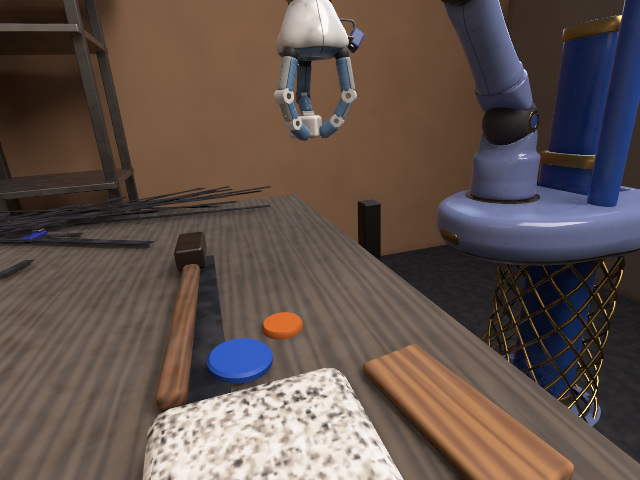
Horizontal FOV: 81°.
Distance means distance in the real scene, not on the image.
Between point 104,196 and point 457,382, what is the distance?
92.24 inches

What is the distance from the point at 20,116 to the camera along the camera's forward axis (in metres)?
1.99

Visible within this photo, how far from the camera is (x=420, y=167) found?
110.80 inches

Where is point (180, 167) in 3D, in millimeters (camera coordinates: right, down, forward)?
(-865, -450, 2306)

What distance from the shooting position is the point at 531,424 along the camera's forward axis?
1.312 feet

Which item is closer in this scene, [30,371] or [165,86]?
[30,371]

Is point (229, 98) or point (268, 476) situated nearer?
point (268, 476)

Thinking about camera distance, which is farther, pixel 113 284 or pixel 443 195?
pixel 443 195

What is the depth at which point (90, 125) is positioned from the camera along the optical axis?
209.8cm

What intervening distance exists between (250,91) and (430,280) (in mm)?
1677

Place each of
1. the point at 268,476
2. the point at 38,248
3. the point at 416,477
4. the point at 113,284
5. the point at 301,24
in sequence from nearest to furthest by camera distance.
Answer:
the point at 268,476, the point at 416,477, the point at 301,24, the point at 113,284, the point at 38,248

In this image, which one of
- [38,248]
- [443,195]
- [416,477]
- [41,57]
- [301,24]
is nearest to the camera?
[416,477]

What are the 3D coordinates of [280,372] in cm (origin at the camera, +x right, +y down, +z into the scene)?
(-5.3, 17.8, 50.1)

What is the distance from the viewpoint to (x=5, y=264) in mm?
950

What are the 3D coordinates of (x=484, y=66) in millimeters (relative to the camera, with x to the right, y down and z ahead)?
(314, -331, 709)

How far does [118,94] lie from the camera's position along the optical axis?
209.4 cm

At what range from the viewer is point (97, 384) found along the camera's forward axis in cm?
49.7

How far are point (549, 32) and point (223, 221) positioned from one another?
2.46 metres

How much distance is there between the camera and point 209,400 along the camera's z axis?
0.34 m

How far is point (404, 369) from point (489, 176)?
0.54m

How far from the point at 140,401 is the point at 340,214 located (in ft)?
7.65

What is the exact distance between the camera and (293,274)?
0.80 m

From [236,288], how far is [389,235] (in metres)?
2.28
